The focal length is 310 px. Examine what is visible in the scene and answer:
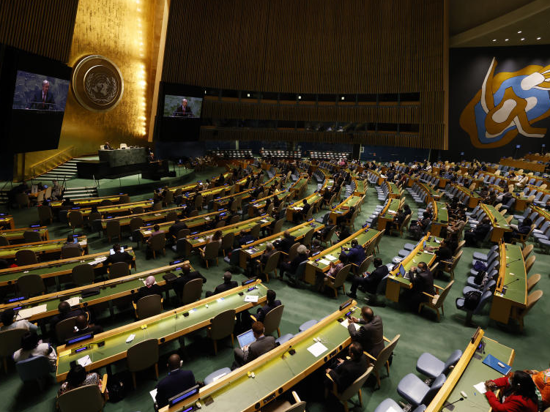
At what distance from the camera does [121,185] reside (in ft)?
55.5

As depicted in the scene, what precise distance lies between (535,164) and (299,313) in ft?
72.9

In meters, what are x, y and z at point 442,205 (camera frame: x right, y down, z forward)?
(6.87, -0.04, 12.03)

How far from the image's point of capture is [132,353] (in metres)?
4.30

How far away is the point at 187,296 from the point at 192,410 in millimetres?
2922

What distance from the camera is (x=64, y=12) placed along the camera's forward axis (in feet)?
45.5

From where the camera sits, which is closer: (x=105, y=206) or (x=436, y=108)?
(x=105, y=206)

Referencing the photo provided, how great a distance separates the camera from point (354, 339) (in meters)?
4.38

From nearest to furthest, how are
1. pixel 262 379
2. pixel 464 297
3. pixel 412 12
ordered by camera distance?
pixel 262 379 → pixel 464 297 → pixel 412 12

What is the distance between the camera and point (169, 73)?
72.2 feet

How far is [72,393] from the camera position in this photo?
355 centimetres

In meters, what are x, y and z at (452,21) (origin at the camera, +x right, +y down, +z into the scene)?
(14.73, -15.23, 23.78)

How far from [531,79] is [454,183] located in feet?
49.5

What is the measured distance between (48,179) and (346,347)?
17742 millimetres

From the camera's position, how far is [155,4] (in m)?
21.2

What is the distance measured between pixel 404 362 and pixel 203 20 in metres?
25.2

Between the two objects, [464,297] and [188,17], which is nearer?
[464,297]

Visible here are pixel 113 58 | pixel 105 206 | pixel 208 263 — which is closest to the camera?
pixel 208 263

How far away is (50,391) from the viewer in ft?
15.2

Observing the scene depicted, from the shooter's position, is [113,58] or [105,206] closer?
[105,206]

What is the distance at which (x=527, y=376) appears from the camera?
9.84 feet

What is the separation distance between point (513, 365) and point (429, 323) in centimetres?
142

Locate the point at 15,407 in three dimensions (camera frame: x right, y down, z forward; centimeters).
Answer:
(-339, 264, 435)
